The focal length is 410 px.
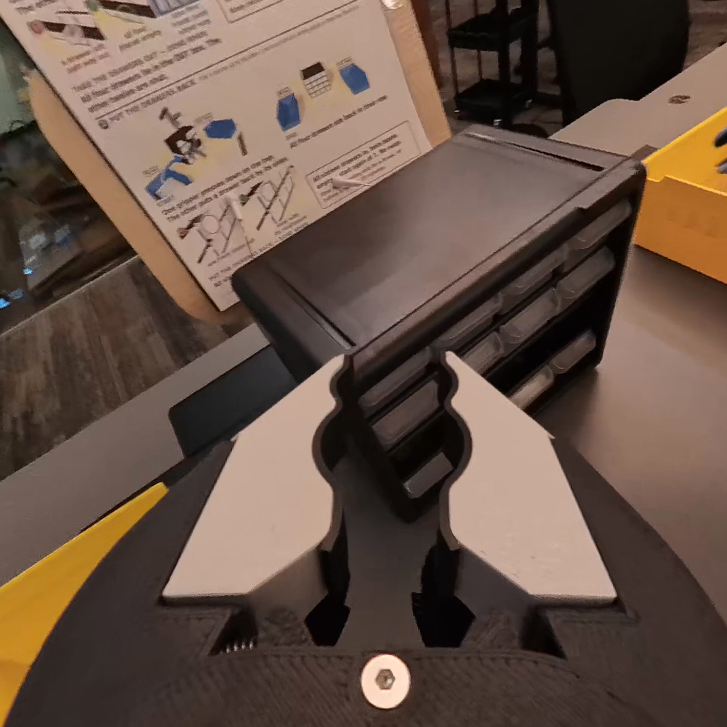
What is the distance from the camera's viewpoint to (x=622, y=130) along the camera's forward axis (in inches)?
27.73

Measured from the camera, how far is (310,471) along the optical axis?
0.282 feet

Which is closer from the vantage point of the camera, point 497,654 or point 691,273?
point 497,654

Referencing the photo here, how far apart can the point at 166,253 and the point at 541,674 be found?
0.430 m

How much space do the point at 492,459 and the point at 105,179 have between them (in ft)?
1.345

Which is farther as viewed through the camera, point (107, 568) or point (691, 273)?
point (691, 273)

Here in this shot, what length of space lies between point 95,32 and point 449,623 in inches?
20.66

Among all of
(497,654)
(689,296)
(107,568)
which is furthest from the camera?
(689,296)

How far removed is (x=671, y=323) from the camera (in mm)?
426

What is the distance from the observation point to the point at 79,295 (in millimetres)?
2528

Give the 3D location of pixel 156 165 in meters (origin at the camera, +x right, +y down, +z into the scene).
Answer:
(-0.171, -0.163, 0.382)

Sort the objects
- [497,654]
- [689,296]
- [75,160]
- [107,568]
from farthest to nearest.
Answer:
[689,296], [75,160], [107,568], [497,654]

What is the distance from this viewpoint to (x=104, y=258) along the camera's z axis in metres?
2.627

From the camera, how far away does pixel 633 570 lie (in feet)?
0.197

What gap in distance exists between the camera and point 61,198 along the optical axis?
2833mm

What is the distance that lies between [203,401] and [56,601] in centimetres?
25.7

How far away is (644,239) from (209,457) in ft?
1.915

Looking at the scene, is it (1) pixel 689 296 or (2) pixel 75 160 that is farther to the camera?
(1) pixel 689 296

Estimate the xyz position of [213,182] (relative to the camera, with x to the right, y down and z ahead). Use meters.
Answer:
(-0.130, -0.158, 0.399)

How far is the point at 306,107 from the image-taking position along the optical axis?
410mm

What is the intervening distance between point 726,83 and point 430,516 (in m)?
0.986

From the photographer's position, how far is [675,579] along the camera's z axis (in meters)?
0.059

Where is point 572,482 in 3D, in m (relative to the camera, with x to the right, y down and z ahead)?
(0.042, 0.024, 0.078)
